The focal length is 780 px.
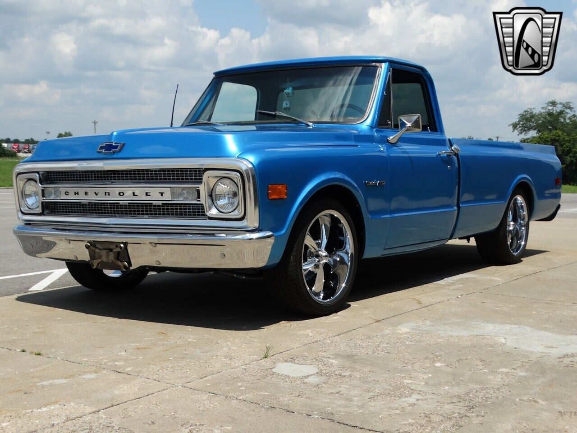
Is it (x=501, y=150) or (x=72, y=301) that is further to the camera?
(x=501, y=150)

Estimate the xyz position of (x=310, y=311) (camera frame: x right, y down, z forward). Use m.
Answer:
(0.15, 0.65, 5.28)

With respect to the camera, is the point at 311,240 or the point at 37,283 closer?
the point at 311,240

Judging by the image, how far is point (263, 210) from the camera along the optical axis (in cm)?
476

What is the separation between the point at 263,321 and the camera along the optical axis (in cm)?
530

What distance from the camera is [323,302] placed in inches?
211

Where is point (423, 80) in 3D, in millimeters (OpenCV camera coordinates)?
(1229, -1242, 7113)

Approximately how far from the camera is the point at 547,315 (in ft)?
18.0

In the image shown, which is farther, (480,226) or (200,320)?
(480,226)

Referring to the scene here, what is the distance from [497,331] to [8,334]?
311 centimetres

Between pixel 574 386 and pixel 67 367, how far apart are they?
2.60m

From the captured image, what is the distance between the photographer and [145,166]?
4988 millimetres

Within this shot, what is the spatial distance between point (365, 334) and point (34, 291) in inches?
123

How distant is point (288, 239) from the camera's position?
5062mm

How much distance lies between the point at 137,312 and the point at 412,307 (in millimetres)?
2022

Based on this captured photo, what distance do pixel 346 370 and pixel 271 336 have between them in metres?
0.88

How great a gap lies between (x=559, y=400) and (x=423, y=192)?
3.02 metres

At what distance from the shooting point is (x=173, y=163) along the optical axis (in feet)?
16.0

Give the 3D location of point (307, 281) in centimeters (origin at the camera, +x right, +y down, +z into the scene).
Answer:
(13, 45, 542)

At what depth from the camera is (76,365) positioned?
4188 millimetres

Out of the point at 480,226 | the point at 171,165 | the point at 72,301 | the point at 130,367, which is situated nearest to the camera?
the point at 130,367

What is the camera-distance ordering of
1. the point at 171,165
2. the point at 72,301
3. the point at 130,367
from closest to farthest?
the point at 130,367
the point at 171,165
the point at 72,301

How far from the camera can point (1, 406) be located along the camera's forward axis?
3.50 meters
